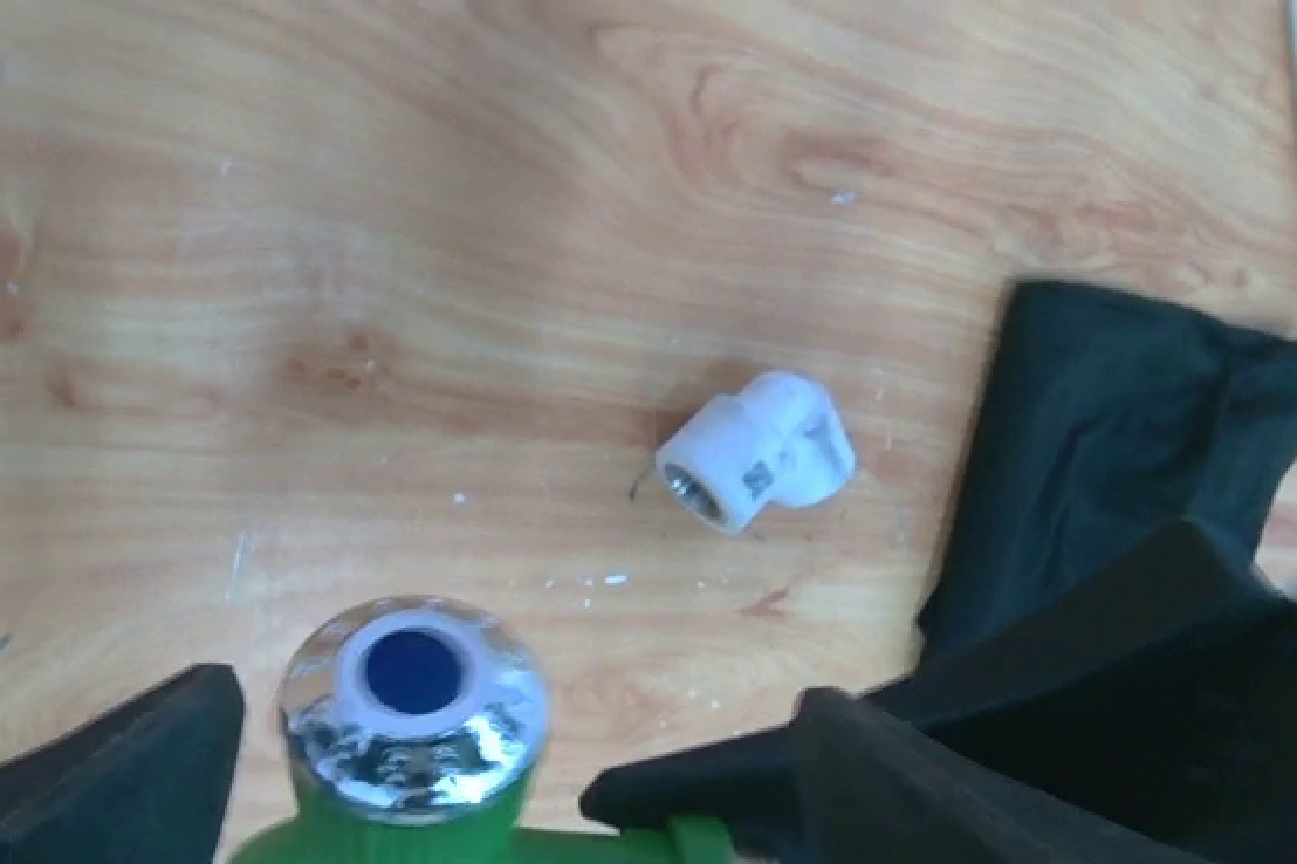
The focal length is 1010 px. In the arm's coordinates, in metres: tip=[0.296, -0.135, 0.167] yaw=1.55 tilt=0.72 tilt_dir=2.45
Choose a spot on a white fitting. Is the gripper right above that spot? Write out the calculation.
White fitting: at (757, 455)
Going straight down, the gripper lands at: (512, 697)
Offset right in the image ≈ 0.150 m
Offset up in the image ≈ -0.001 m
Image right, in the arm's axes = (cos(yaw), sin(yaw)) = (cos(1.55), sin(1.55)) = (0.021, 1.000)
Image up, in the arm's axes = (-sin(yaw), cos(yaw)) = (-1.000, 0.021)
Move = offset right × image right + offset up × image up = 0.150 × (0.021, 1.000) + (-0.001) × (-1.000, 0.021) = (0.004, 0.150) m
Target = tip + move = (0.296, -0.135) + (0.004, 0.150) = (0.300, 0.015) m
Distance to move = √(0.004² + 0.150²) = 0.150 m
Lined up (within 0.02 m)? 0.150 ≥ 0.02, so no
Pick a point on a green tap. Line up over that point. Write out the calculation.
Green tap: at (406, 853)
Going straight down, the gripper lands at: (512, 697)
Offset right in the image ≈ -0.014 m
Offset up in the image ≈ -0.026 m
Image right, in the arm's axes = (cos(yaw), sin(yaw)) = (cos(1.55), sin(1.55)) = (0.021, 1.000)
Image up, in the arm's axes = (-sin(yaw), cos(yaw)) = (-1.000, 0.021)
Move = offset right × image right + offset up × image up = -0.014 × (0.021, 1.000) + (-0.026) × (-1.000, 0.021) = (0.026, -0.015) m
Target = tip + move = (0.296, -0.135) + (0.026, -0.015) = (0.322, -0.150) m
Distance to move = √(0.026² + (-0.015)²) = 0.030 m
Lined up already (within 0.02 m)? 0.030 ≥ 0.02, so no
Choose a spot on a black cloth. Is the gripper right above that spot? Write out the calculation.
Black cloth: at (1157, 403)
Going straight down, the gripper lands at: (512, 697)
Offset right in the image ≈ 0.398 m
Offset up in the image ≈ -0.003 m
Image right, in the arm's axes = (cos(yaw), sin(yaw)) = (cos(1.55), sin(1.55)) = (0.021, 1.000)
Image up, in the arm's axes = (-sin(yaw), cos(yaw)) = (-1.000, 0.021)
Move = offset right × image right + offset up × image up = 0.398 × (0.021, 1.000) + (-0.003) × (-1.000, 0.021) = (0.011, 0.398) m
Target = tip + move = (0.296, -0.135) + (0.011, 0.398) = (0.307, 0.263) m
Distance to move = √(0.011² + 0.398²) = 0.398 m
Lined up (within 0.02 m)? 0.398 ≥ 0.02, so no
